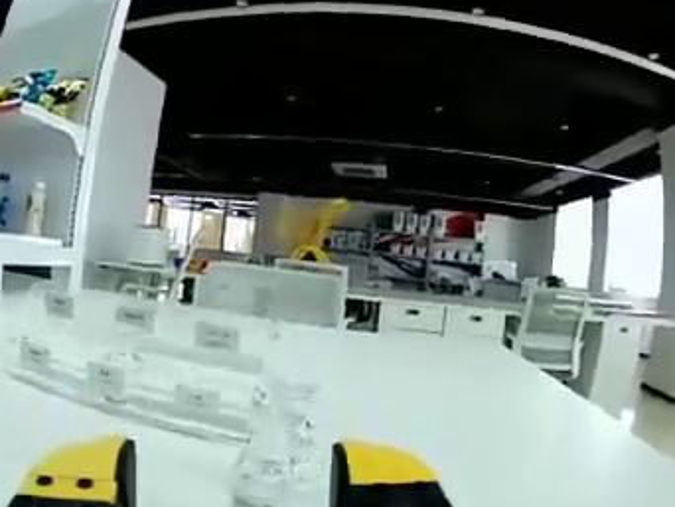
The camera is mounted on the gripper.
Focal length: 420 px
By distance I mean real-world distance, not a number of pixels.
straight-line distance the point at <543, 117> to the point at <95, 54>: 429 cm
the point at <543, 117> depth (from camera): 398 cm
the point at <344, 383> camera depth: 67 cm
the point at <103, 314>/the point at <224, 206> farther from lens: the point at <224, 206>
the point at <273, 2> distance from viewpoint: 261 cm
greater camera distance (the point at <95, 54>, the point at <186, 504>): the point at <95, 54>
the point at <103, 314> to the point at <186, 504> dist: 28 cm
